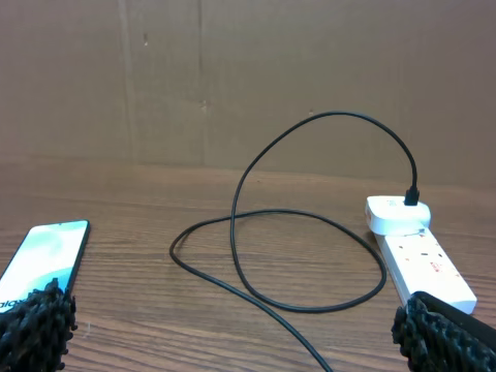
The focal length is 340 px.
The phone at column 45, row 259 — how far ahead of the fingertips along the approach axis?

23.7 cm.

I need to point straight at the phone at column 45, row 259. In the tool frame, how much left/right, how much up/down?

22.8 cm left and 16.5 cm down.

